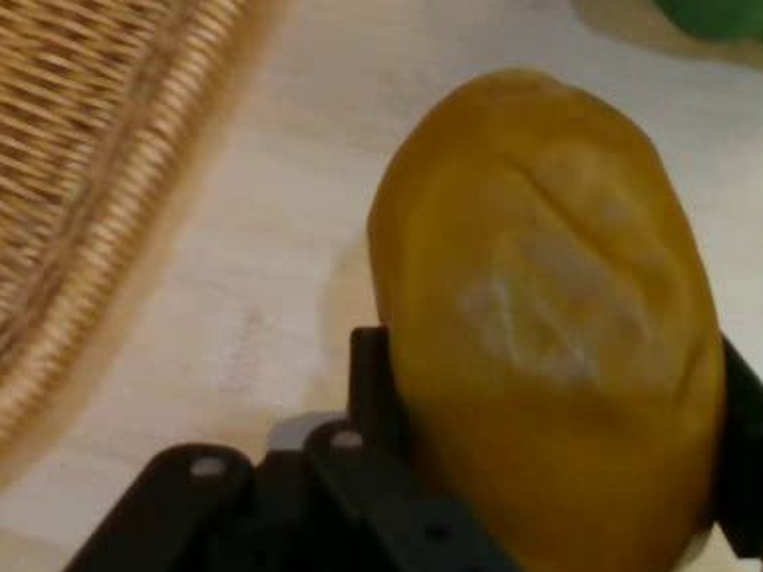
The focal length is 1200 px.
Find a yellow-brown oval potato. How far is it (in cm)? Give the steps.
Position in the image: (549, 316)
Endpoints: (393, 369), (709, 292)
Apparent span = √((709 − 393)² + (369 − 292)²) = 325 px
Physical span ≈ 4.2 cm
Depth = focal length × physical span ÷ apparent span = 1200 × 4.2 ÷ 325 = 15.5 cm
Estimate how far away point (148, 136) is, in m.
0.253
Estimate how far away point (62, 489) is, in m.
0.307
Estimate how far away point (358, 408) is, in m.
0.151
